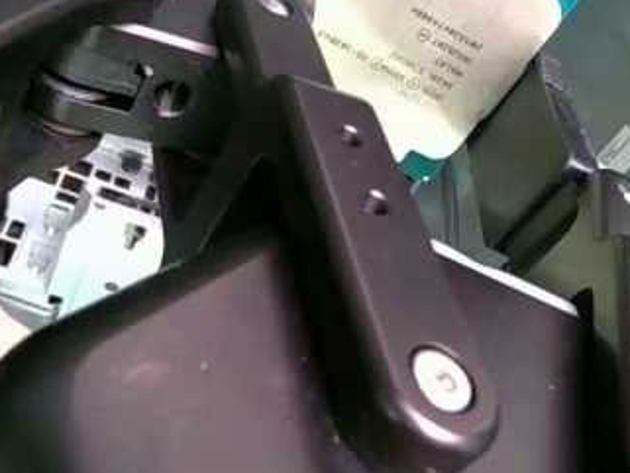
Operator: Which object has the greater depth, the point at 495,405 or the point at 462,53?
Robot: The point at 462,53.
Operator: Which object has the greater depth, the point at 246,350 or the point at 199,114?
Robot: The point at 199,114.
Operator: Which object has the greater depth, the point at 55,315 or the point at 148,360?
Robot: The point at 55,315.
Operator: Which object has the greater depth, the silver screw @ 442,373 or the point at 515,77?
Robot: The point at 515,77.
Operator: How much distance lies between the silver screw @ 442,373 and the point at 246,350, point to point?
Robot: 1.6 cm.
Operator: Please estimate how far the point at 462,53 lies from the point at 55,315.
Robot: 25.6 cm.
